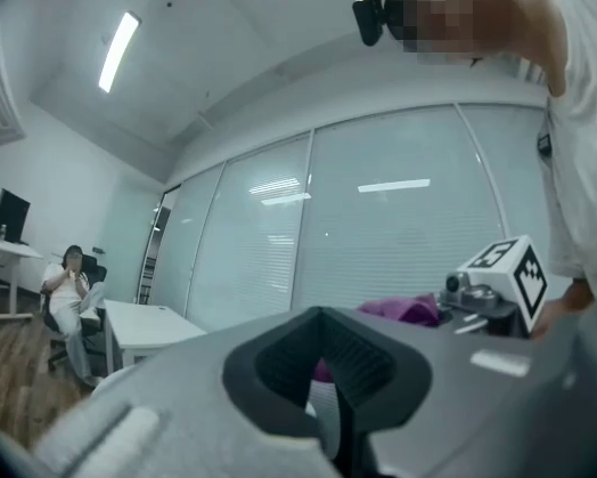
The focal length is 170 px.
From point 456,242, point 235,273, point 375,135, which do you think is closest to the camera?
point 456,242

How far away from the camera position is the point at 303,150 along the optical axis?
4.118ft

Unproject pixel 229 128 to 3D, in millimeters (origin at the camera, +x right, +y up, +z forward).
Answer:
(-998, 1531, 2060)

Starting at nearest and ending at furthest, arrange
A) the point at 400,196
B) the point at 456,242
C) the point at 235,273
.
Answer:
the point at 456,242
the point at 400,196
the point at 235,273

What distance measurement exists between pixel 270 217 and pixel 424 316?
45.81 inches

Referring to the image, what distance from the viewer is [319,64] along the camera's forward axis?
4.714 feet

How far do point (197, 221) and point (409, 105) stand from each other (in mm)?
2222

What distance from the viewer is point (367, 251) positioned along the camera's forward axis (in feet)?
2.751

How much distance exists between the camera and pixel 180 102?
76.24 inches

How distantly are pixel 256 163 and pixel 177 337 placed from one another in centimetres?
150.4

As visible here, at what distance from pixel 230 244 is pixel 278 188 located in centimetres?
59.1

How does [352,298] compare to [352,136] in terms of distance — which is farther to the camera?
[352,136]

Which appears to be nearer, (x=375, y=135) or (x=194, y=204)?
(x=375, y=135)

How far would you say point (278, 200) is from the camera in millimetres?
1230

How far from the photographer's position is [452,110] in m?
0.719

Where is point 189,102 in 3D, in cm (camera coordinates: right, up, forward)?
(-173.6, 205.8, 195.5)

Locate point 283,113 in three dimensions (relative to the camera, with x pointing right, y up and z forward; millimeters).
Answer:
(-182, 1310, 1534)

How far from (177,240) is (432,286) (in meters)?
2.436

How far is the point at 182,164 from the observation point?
2608 mm

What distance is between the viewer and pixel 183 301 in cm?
149.9

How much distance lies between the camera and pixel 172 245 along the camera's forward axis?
192.1 centimetres

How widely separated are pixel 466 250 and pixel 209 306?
68.21 inches

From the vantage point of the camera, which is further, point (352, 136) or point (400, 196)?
point (352, 136)
